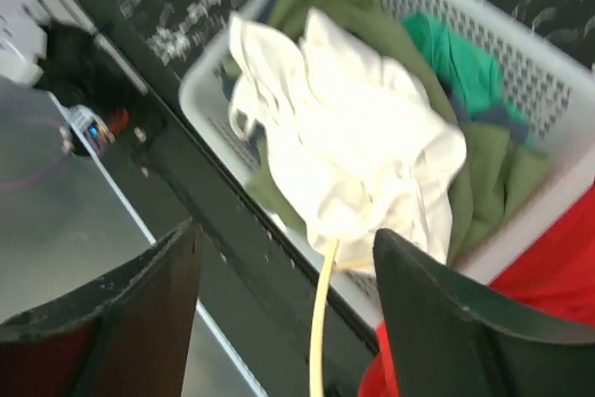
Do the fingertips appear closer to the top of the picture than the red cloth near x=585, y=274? Yes.
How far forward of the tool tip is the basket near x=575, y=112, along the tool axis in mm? Something like 193 millimetres.
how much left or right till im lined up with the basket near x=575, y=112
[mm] My estimate is 240 millimetres to the right.
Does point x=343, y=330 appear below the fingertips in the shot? Yes.
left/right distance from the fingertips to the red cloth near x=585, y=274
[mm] 255 millimetres to the right, more or less.
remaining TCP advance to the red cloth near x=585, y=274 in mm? 95 millimetres forward.
